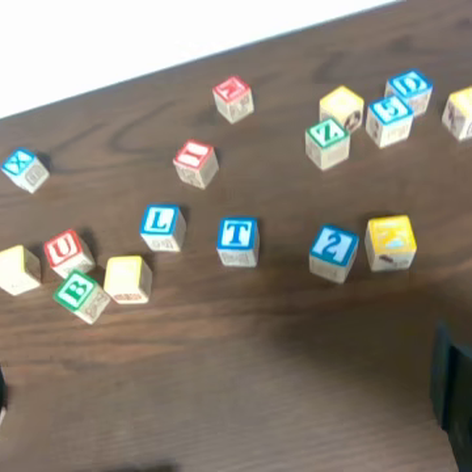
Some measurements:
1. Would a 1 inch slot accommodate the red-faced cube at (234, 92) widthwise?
No
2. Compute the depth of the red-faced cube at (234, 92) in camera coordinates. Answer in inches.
17.2 inches
